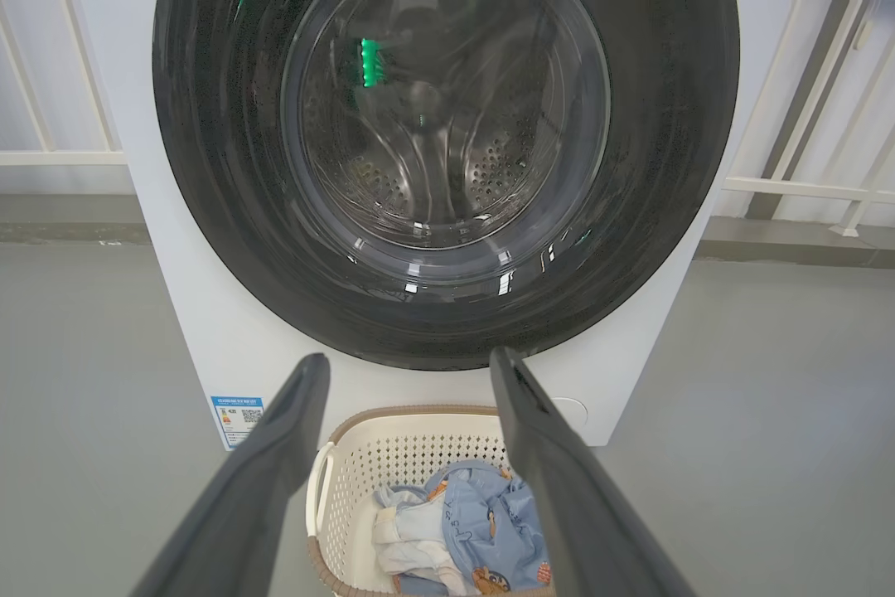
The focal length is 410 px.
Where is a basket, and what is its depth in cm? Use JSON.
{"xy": [391, 446], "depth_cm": 53.9}
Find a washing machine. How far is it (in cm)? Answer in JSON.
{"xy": [428, 167], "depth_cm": 43.5}
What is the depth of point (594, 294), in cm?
41.7
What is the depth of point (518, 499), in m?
0.467
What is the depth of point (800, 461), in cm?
62.5
